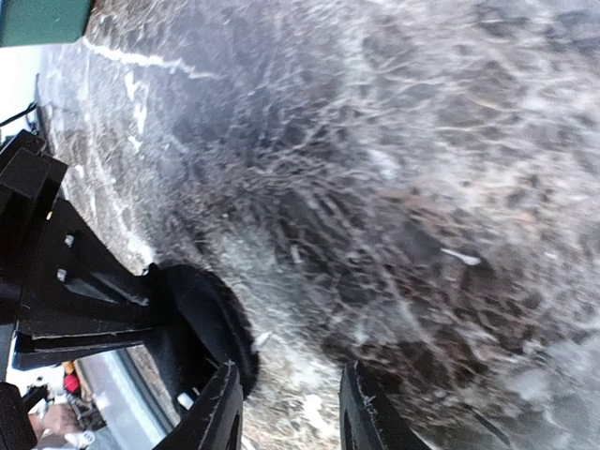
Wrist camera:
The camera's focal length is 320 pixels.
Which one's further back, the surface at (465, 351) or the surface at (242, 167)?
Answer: the surface at (242, 167)
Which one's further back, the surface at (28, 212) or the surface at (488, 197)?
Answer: the surface at (28, 212)
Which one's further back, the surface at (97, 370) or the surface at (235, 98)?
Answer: the surface at (97, 370)
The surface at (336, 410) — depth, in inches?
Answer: about 4.0 in
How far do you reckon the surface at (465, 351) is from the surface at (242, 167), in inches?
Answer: about 3.5 in
